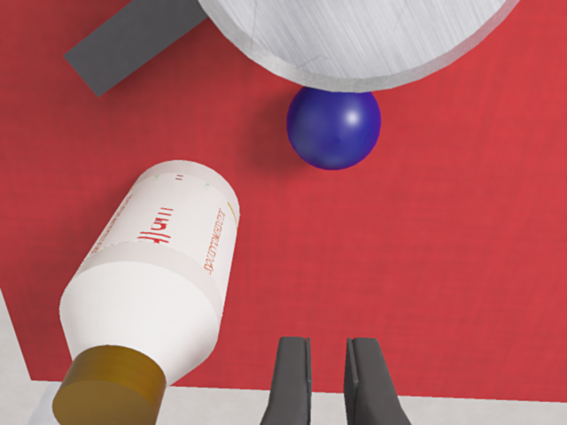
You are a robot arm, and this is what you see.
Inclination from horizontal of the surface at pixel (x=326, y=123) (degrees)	23°
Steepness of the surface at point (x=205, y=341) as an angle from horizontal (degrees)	57°
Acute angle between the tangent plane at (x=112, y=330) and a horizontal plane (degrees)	57°
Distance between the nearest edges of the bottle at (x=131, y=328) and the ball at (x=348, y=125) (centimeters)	4.2 cm
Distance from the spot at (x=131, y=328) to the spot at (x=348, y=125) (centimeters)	10.5 cm
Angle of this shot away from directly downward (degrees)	30°
